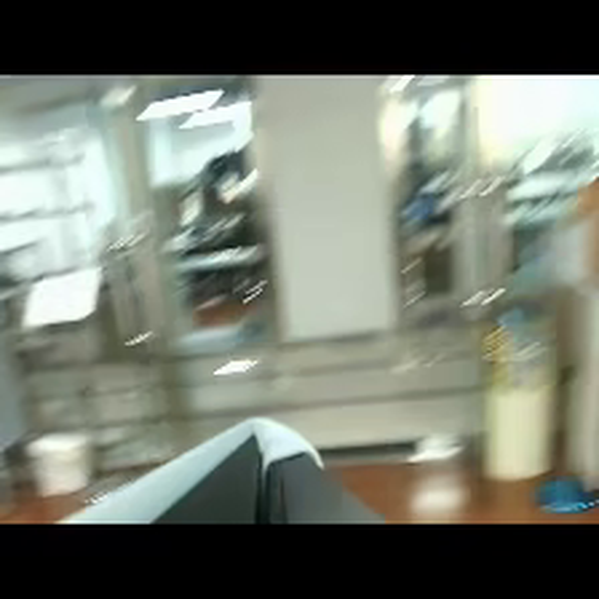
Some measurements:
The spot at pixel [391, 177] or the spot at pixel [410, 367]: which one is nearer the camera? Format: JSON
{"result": "spot at pixel [391, 177]"}
